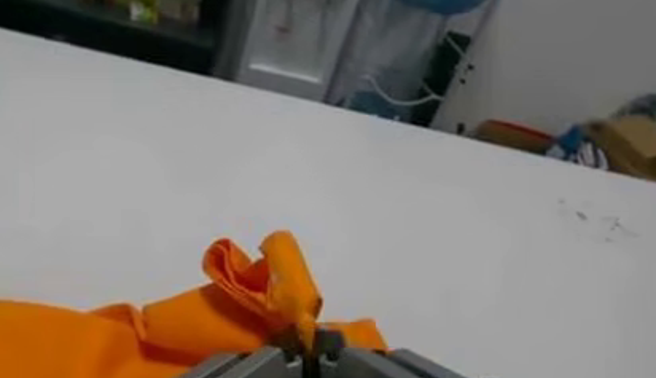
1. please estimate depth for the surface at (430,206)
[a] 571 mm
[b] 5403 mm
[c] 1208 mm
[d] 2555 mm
a
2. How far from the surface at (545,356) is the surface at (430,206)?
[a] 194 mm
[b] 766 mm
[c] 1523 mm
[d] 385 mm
a
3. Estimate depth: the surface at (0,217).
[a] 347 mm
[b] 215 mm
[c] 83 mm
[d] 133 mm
a
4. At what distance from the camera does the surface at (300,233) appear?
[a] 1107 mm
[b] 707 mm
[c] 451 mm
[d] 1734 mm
c
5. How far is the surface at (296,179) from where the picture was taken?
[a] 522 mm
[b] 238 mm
a
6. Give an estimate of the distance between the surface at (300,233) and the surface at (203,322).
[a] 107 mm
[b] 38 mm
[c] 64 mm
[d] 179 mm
d
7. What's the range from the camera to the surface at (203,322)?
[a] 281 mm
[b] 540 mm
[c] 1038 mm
a
